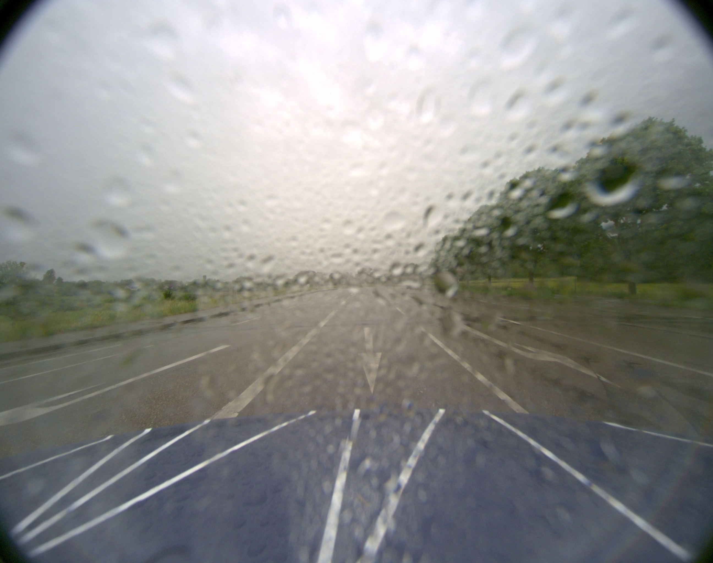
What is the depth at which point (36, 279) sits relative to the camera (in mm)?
31225

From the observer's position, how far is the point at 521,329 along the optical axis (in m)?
7.89

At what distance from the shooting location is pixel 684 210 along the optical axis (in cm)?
1376

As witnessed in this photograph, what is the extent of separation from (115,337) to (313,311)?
27.0 feet

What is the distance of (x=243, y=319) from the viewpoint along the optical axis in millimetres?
12844

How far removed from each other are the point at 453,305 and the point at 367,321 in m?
7.20

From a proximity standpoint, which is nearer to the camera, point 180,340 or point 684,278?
point 180,340

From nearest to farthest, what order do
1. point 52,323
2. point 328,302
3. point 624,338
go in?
point 624,338, point 52,323, point 328,302

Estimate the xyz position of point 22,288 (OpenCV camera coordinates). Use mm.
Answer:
(-37504, 497, 28024)

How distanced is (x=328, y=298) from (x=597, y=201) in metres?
21.0

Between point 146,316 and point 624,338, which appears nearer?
point 624,338

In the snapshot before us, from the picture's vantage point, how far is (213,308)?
16962 mm

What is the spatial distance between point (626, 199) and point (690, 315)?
24.4ft

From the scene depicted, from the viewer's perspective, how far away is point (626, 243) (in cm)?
1697

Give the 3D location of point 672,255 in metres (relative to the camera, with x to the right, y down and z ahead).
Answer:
(50.99, -4.73, 40.62)

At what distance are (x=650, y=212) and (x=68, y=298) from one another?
9667 cm

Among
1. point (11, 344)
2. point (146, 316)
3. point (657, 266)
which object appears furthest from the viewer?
point (657, 266)

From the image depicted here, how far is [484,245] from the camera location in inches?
1100

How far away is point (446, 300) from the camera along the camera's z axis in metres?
19.3

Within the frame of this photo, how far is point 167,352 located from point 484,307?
47.2 feet

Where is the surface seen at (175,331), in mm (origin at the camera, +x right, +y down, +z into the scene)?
(-8232, 2120, 11324)

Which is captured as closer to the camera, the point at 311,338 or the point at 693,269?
the point at 311,338

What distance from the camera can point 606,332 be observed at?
23.8 feet
